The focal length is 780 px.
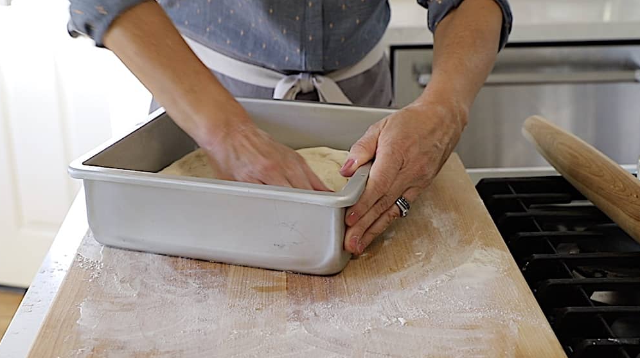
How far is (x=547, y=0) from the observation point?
70.3 inches

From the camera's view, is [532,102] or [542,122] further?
[532,102]

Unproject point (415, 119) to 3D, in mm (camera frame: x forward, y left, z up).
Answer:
(828, -100, 62)

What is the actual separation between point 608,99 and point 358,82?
30.9 inches

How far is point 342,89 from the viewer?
1.04 m

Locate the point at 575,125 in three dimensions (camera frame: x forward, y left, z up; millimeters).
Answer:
(1649, -532, 111)

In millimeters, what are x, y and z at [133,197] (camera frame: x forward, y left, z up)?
(723, 173, -17)

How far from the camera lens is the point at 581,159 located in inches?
33.3

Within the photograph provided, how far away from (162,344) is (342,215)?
188 mm

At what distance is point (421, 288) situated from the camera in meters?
0.70

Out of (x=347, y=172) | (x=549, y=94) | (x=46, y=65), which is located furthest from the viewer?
(x=46, y=65)

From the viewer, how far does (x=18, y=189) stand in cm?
211

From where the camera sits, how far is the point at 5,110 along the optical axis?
79.3 inches

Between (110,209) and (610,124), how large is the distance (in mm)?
1217

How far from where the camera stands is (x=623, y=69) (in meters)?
1.60

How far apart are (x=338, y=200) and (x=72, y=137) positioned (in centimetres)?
151

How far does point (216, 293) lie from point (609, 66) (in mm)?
1181

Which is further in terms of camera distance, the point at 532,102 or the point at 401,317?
the point at 532,102

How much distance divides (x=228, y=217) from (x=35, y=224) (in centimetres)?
161

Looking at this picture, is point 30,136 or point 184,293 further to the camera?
point 30,136

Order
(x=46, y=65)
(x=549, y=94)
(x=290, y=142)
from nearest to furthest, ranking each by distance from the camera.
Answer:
(x=290, y=142) → (x=549, y=94) → (x=46, y=65)

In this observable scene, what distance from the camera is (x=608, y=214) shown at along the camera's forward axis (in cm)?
77

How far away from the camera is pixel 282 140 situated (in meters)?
0.96
